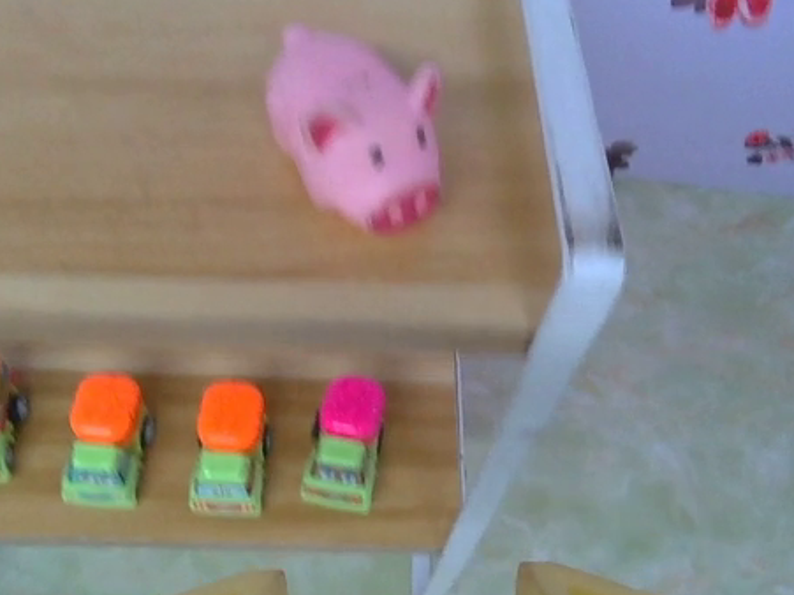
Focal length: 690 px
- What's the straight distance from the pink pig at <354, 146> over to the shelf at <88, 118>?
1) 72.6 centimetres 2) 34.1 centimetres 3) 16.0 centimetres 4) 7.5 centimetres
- 4) 7.5 centimetres
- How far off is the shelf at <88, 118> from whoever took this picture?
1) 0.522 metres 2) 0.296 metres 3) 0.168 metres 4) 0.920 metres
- 3) 0.168 metres
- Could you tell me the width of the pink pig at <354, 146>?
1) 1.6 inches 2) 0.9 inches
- 1) 1.6 inches
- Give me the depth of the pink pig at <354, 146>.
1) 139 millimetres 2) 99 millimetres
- 1) 139 millimetres
